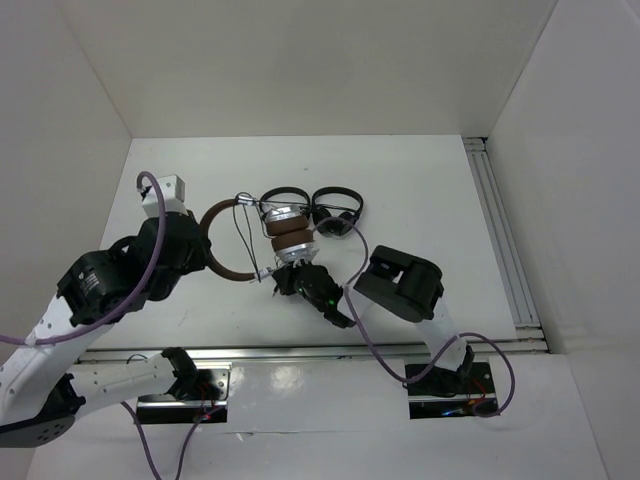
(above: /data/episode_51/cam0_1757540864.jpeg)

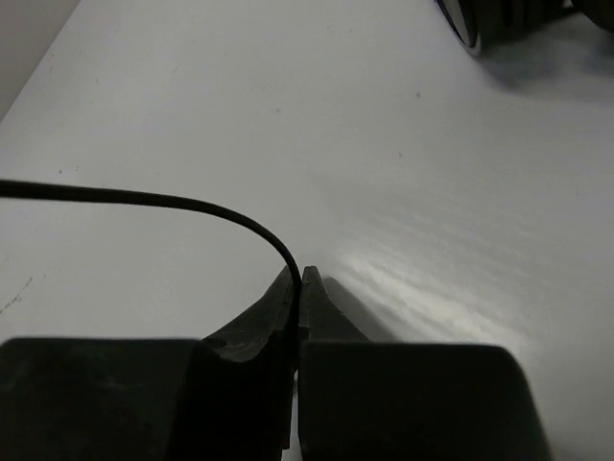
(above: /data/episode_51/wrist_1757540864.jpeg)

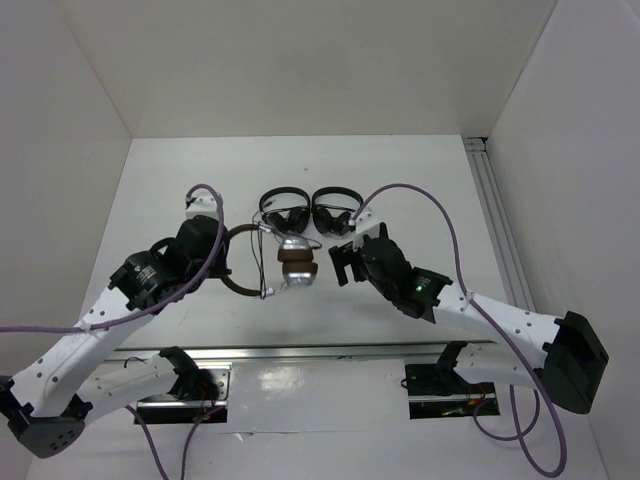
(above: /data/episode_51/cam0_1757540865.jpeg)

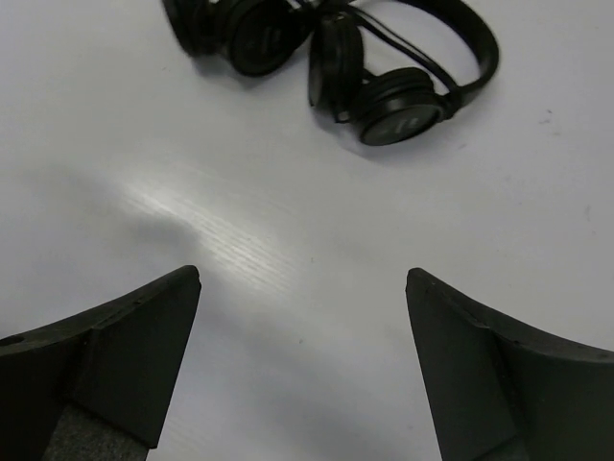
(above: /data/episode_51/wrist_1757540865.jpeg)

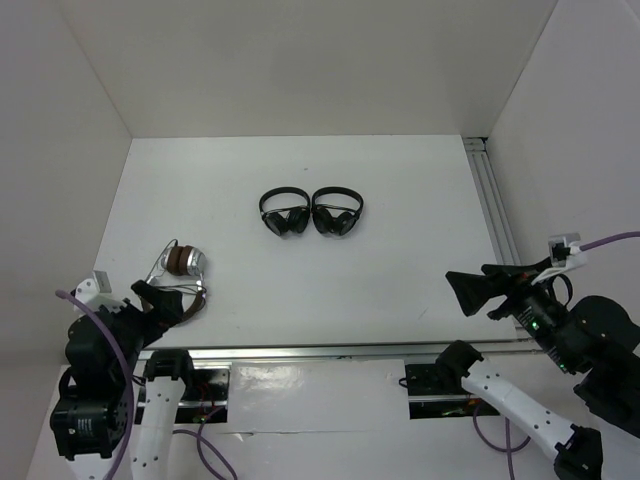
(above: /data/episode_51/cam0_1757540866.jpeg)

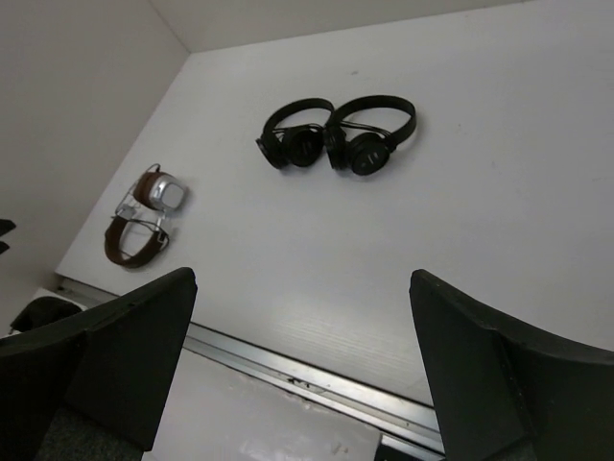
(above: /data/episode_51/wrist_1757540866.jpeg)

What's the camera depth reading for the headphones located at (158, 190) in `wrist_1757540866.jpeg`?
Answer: 72.1 cm
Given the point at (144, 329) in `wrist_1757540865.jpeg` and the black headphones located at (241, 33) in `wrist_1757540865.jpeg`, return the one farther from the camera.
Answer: the black headphones located at (241, 33) in `wrist_1757540865.jpeg`
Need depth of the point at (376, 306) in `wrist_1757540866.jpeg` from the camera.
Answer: 50.8 cm
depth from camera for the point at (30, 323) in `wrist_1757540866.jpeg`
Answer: 56.0 cm
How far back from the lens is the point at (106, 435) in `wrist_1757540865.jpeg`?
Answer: 8.5 cm
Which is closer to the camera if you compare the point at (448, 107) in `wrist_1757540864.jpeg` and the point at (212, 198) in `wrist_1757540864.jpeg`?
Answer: the point at (448, 107) in `wrist_1757540864.jpeg`
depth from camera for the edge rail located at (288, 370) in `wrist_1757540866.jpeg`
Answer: 51.7 cm
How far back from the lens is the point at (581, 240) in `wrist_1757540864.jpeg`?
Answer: 11.0 cm
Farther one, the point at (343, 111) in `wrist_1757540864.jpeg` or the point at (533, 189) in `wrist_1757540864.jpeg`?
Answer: the point at (343, 111) in `wrist_1757540864.jpeg`
